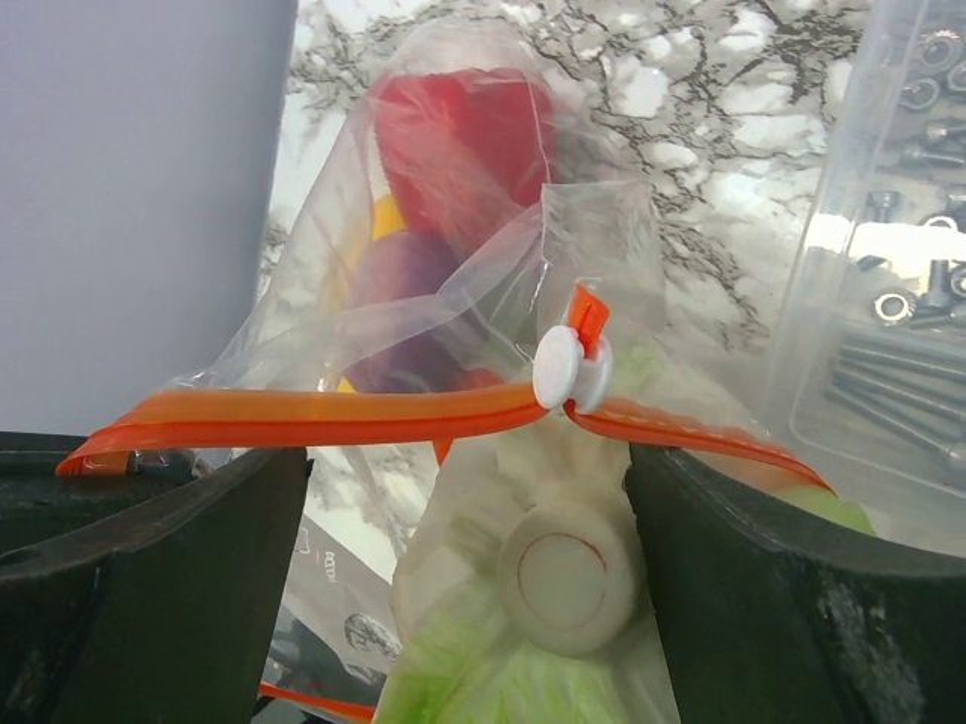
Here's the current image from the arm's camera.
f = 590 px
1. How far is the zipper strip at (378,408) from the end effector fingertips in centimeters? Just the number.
4.4
